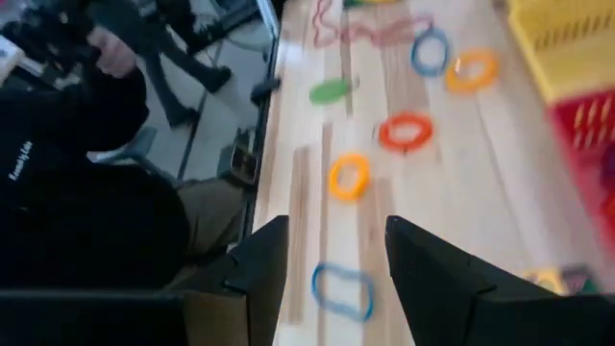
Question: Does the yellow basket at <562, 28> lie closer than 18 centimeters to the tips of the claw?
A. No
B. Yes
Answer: A

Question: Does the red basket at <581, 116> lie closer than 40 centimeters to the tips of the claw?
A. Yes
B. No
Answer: A

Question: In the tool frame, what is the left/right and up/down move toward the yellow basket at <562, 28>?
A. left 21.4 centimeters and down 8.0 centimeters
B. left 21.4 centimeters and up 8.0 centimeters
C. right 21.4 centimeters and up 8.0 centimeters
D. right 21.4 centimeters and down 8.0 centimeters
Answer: C

